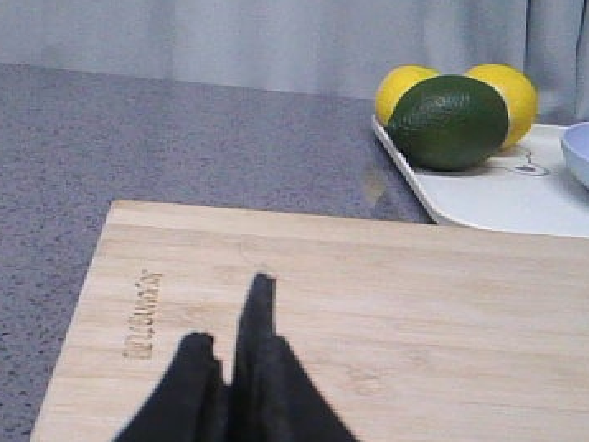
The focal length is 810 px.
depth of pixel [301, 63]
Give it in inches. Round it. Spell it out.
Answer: Thirty-one inches
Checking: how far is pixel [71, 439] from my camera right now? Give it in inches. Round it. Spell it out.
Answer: Nine inches
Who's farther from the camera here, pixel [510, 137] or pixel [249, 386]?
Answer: Pixel [510, 137]
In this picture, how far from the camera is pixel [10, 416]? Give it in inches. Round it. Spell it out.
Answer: Ten inches
